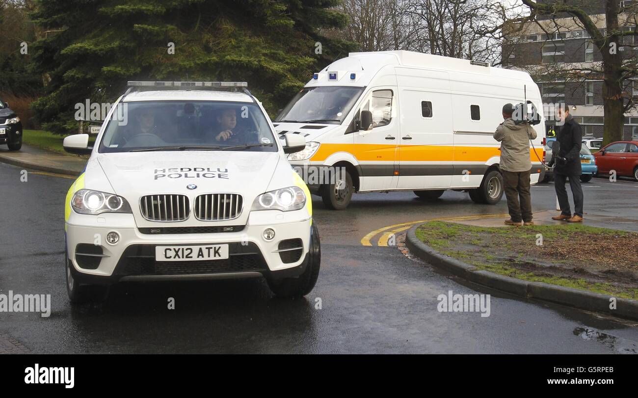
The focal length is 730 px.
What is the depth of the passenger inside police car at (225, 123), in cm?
720.7
